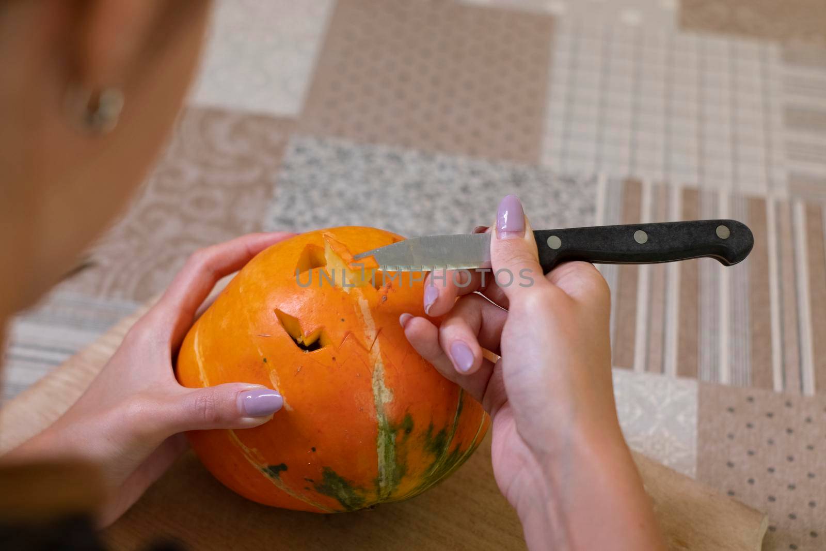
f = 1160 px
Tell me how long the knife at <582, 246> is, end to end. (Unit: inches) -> around 7.6 in
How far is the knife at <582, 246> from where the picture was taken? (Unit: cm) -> around 56.0 cm
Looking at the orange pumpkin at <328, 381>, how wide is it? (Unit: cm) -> around 13.7 cm
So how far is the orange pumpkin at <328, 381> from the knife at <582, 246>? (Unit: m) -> around 0.138 m
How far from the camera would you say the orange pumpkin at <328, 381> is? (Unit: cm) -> around 55.1 cm
